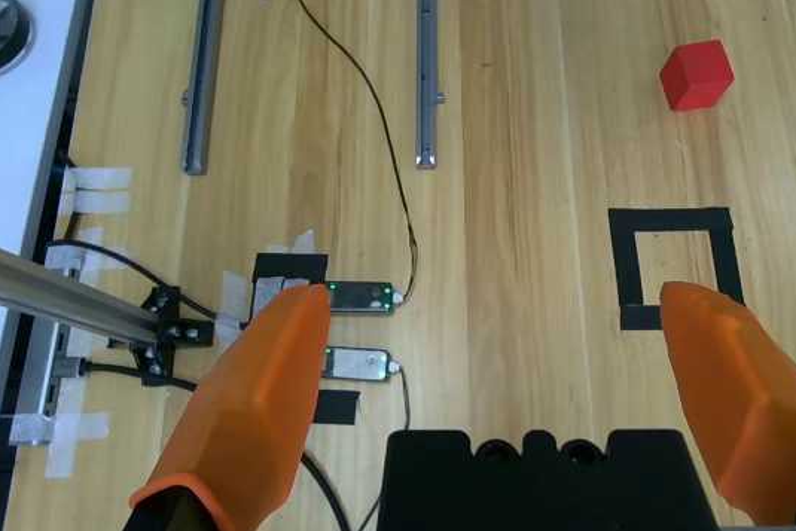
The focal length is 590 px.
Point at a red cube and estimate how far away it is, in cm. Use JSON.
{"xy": [697, 76], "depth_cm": 47.1}
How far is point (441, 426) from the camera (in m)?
0.43
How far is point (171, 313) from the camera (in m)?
0.43
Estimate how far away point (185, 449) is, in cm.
8.8
